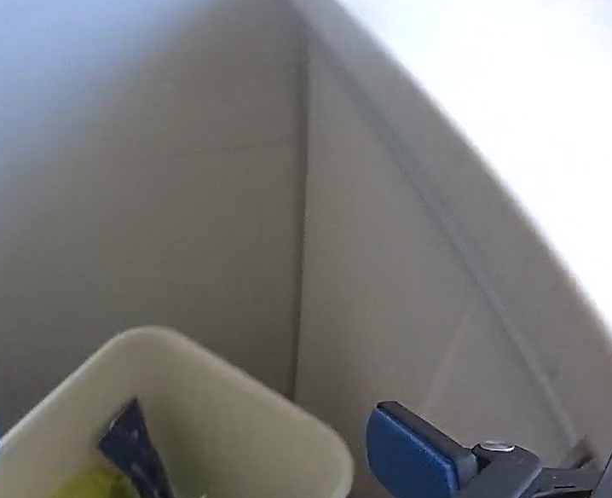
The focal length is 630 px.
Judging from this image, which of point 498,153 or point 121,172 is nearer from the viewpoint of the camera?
point 498,153

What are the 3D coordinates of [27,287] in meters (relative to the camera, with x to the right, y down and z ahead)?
(-0.270, 0.038, 0.580)

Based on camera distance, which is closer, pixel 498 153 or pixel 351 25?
pixel 498 153

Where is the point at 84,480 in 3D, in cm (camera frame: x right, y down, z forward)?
(-17.4, 18.9, 47.0)

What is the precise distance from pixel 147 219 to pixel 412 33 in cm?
33.8

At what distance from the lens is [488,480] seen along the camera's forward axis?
84mm

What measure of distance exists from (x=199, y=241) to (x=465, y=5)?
35.2 centimetres

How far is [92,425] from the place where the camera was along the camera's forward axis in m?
0.46

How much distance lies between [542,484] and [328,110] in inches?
16.61

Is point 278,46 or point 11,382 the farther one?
point 11,382

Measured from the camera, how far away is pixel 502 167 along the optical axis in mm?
229

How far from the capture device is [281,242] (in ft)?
2.09

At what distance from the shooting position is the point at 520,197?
0.716 ft

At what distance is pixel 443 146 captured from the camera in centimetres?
27.1

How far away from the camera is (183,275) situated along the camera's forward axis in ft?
2.06

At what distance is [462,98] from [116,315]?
1.568ft

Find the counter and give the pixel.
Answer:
(564, 70)

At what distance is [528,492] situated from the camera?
3.21 inches
